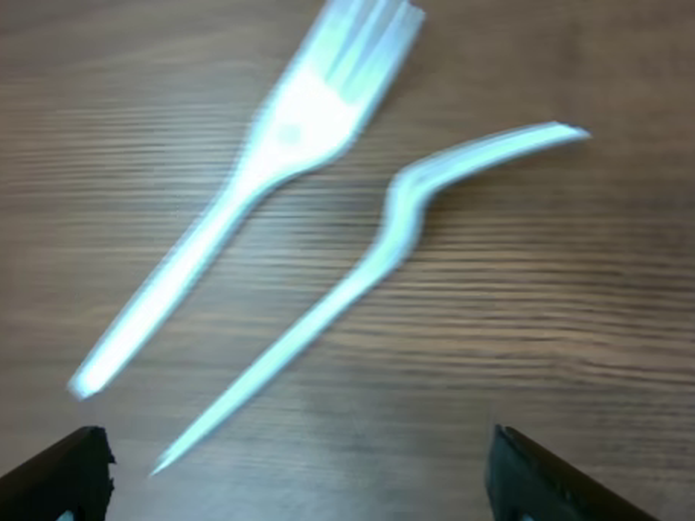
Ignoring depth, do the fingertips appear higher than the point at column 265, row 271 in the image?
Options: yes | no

no

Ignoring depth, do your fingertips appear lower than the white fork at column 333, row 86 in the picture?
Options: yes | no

yes

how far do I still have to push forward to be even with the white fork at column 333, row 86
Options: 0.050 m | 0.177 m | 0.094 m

0.094 m

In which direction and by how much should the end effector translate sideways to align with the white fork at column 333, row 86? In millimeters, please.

right 10 mm

